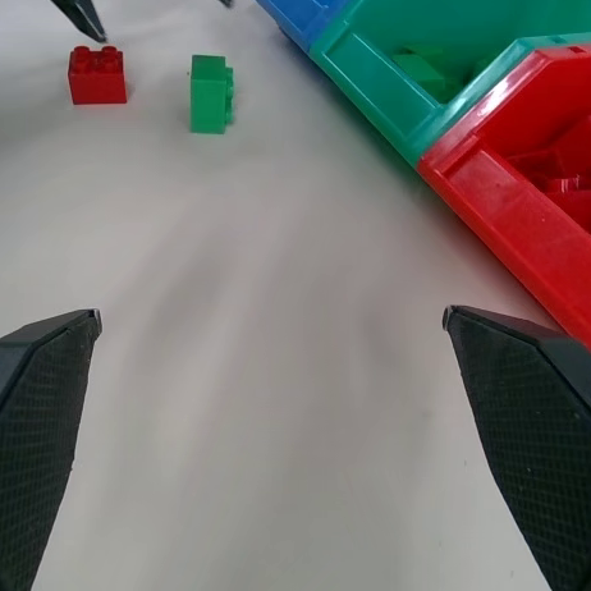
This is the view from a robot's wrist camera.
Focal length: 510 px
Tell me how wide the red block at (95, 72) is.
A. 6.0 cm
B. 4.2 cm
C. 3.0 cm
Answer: C
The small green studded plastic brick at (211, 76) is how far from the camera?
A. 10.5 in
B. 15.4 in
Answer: A
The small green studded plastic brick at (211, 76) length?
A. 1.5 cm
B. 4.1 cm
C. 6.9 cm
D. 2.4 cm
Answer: B
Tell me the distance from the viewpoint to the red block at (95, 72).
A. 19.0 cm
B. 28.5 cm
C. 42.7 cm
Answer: B
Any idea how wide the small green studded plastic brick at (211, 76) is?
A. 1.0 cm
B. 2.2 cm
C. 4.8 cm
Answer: B
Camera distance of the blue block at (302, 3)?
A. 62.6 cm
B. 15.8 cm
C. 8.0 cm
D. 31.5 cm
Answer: D
